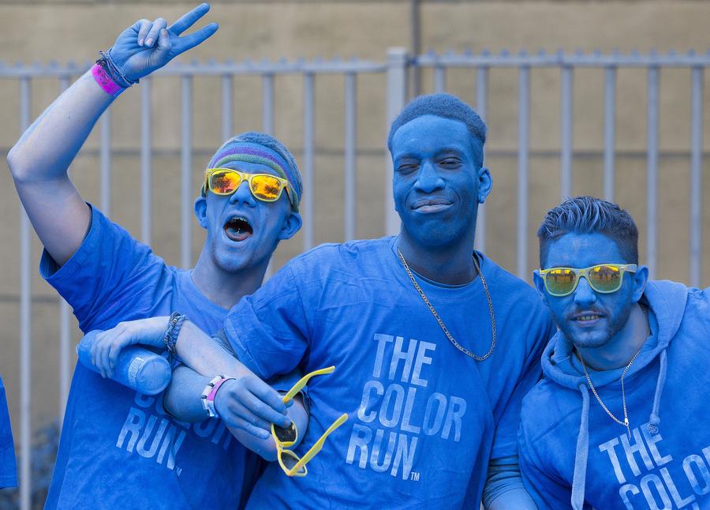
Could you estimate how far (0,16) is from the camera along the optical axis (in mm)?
11500

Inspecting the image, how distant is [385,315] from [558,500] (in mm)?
644

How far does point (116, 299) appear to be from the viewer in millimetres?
5367

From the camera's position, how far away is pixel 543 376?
17.2 feet

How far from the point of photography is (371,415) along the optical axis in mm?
4949

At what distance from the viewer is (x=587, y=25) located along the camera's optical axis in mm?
10836

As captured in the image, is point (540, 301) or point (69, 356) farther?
point (69, 356)

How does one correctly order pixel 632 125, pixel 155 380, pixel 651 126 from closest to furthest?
pixel 155 380, pixel 651 126, pixel 632 125

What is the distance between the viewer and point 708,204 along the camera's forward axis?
10.6 metres

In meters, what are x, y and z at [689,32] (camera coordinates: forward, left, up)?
(10.71, -1.80, 1.20)

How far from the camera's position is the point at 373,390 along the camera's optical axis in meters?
4.98

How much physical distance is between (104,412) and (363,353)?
2.32 ft

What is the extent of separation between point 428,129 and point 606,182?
11.4ft

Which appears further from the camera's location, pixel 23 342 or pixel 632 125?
pixel 632 125

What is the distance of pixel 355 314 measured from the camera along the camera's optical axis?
5066 millimetres

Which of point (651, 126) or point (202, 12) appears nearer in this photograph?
point (202, 12)

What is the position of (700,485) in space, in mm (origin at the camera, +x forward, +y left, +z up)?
(4727, -823, -550)

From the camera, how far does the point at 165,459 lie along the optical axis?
199 inches

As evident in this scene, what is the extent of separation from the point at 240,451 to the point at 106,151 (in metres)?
3.72

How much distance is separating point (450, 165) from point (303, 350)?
0.61 m

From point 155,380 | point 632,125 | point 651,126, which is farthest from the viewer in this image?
point 632,125

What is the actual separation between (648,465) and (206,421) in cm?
118

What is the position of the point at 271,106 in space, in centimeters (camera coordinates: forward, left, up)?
(859, 36, 64)
